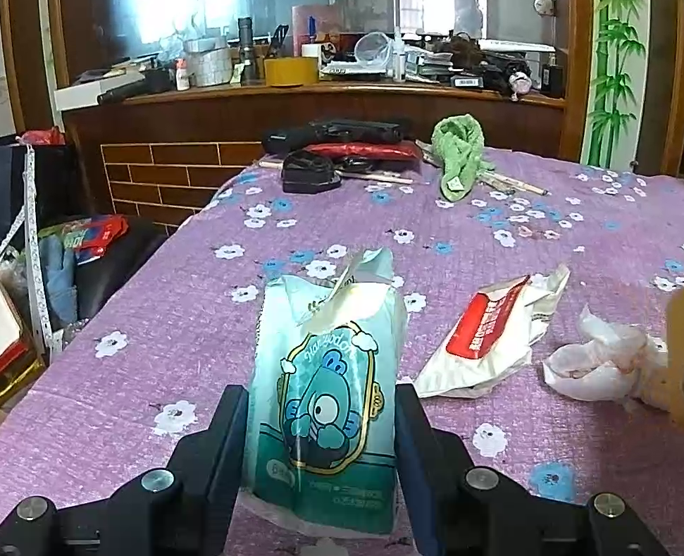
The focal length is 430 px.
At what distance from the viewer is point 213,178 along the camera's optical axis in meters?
0.905

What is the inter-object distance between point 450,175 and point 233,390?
428 millimetres

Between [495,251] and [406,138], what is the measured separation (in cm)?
27.5

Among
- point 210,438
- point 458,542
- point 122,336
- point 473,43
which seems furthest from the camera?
point 473,43

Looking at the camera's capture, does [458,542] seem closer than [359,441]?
Yes

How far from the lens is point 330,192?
48.1cm

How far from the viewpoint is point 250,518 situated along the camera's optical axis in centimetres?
16.0

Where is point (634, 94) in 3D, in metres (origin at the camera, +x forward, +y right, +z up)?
(0.770, 0.684, 0.424)

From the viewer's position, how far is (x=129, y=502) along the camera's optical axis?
0.064 meters

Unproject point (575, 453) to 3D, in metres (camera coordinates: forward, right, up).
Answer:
(0.183, 0.119, -0.088)

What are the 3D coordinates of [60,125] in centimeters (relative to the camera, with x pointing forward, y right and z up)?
(103.5, -83.5, 46.2)

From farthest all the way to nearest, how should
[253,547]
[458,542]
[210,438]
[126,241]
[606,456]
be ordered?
1. [126,241]
2. [606,456]
3. [253,547]
4. [210,438]
5. [458,542]

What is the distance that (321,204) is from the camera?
44.9 cm

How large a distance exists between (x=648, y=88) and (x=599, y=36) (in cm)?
16.6

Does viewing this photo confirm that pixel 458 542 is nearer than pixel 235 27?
Yes

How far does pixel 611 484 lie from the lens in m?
0.164

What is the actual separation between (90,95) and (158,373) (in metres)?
0.905

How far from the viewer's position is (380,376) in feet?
0.361

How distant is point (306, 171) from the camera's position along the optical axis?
1.577 ft

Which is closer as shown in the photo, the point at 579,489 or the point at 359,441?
the point at 359,441

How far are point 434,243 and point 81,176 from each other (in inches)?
42.25

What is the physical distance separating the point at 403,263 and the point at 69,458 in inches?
10.77

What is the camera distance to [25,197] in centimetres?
75.9
